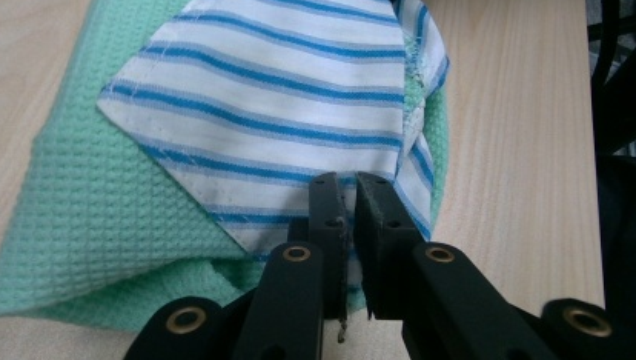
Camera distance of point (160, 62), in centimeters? 9.4 centimeters.
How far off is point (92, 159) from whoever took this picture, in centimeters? Maybe 8.3 centimeters.
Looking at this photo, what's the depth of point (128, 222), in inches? 3.2 inches from the camera.
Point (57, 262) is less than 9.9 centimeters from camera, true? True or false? True
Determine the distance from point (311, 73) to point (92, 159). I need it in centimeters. 6.6 centimeters
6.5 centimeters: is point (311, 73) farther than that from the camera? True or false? True
